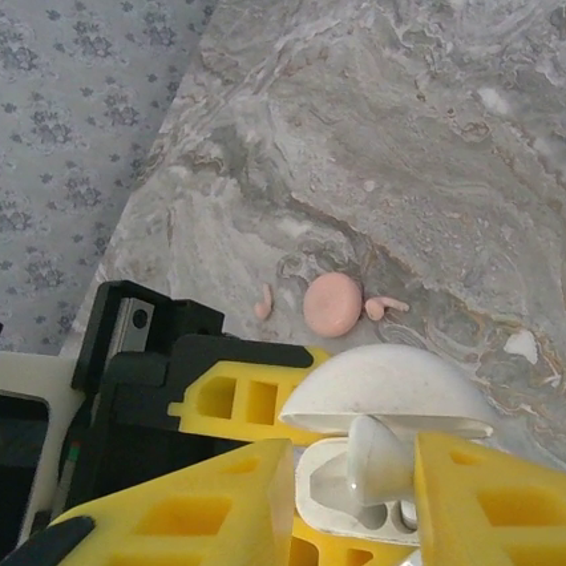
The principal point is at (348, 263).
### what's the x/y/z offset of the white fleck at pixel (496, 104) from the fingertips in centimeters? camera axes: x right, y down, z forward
[10.6, -15.1, 28.2]

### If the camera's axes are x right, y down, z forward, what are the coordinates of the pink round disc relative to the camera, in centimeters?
[-1.1, 2.5, 39.1]

